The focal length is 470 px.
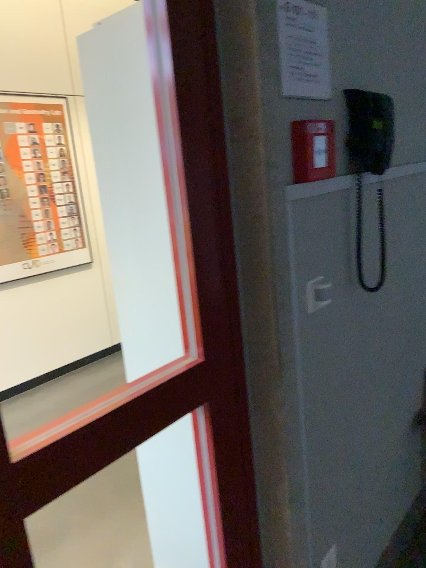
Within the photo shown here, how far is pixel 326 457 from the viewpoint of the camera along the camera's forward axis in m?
1.35

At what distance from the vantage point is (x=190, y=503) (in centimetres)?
156

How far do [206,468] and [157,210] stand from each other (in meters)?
0.70

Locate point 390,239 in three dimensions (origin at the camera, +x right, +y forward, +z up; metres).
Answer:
(0.55, 1.45, 0.12)

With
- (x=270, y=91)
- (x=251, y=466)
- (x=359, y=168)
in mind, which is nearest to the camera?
(x=270, y=91)

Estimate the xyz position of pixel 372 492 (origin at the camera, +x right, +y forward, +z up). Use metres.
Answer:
(0.57, 1.66, -0.76)

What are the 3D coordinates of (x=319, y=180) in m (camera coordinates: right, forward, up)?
(0.25, 1.10, 0.23)

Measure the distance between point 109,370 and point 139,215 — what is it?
105 inches

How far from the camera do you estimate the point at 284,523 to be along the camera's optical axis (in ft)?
3.74

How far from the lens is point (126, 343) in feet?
5.11

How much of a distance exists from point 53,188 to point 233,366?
299 cm

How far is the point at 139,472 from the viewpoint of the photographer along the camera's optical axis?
1751 mm

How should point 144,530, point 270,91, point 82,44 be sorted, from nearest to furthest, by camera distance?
point 270,91 → point 82,44 → point 144,530

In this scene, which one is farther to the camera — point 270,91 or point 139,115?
point 139,115

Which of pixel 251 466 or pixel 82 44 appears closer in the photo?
pixel 251 466

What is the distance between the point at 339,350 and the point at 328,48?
81 cm

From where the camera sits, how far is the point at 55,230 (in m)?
3.64

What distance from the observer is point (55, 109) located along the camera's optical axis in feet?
11.7

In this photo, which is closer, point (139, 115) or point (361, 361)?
point (139, 115)

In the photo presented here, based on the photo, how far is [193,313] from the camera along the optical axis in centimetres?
96

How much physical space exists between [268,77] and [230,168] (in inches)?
7.6

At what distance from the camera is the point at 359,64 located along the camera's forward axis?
132 centimetres

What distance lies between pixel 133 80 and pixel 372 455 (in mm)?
1436
